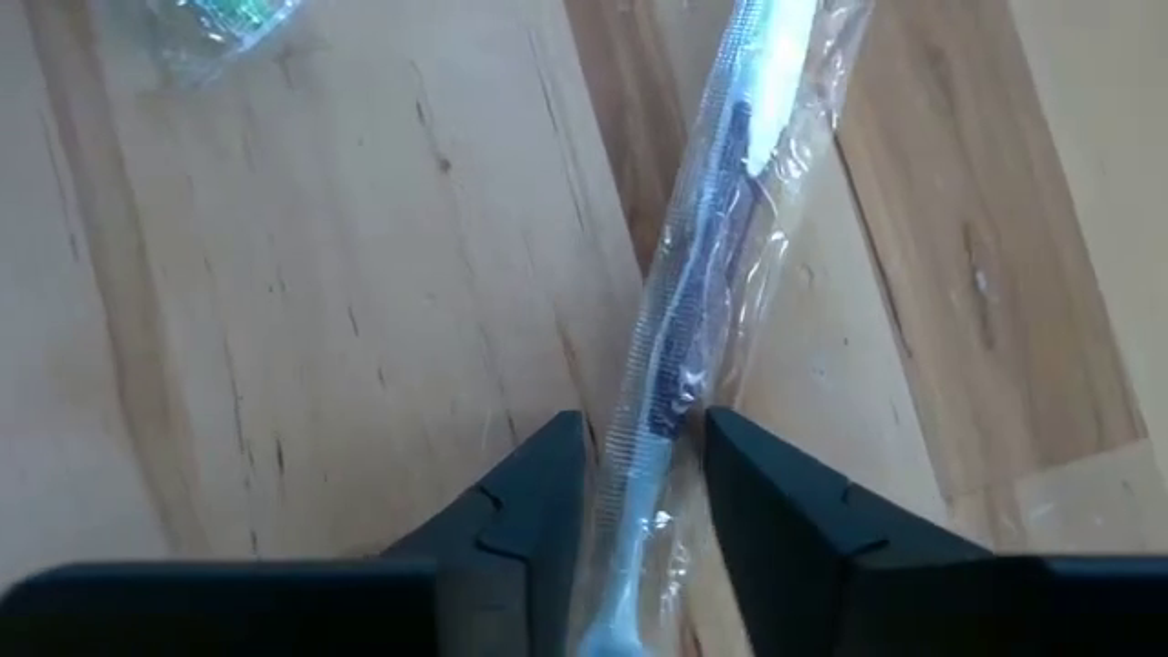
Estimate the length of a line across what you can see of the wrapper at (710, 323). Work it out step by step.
True span ≈ 2.0 cm
Edges: (642, 303), (750, 336)
Span in the image = √((750 − 642)² + (336 − 303)²) = 113 px
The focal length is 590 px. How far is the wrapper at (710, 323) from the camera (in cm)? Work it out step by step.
Distance from the camera = focal length × true span ÷ span in the image = 590 × 2.0 ÷ 113 = 10.4 cm
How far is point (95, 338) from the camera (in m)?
0.10
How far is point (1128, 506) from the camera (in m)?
0.11
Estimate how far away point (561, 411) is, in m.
0.10
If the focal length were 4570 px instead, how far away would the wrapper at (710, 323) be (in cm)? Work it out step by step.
Distance from the camera = focal length × true span ÷ span in the image = 4570 × 2.0 ÷ 113 = 80.9 cm
